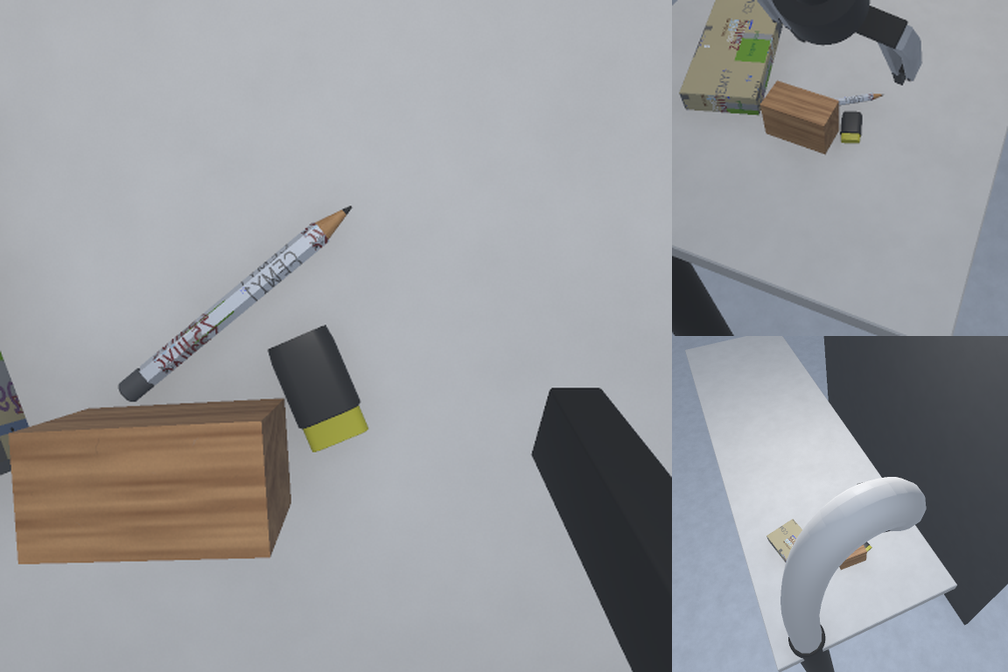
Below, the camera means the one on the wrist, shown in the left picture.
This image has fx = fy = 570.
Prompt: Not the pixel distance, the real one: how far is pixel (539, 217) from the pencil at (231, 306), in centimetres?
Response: About 11.9 centimetres

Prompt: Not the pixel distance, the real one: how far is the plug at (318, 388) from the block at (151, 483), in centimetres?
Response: About 6.7 centimetres

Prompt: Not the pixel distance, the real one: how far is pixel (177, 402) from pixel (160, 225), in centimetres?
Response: About 7.0 centimetres

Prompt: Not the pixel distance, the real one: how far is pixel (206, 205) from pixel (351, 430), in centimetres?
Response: About 10.3 centimetres

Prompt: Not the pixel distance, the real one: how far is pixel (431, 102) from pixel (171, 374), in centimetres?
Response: About 14.4 centimetres

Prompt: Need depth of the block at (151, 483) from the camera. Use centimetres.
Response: About 17.1 centimetres

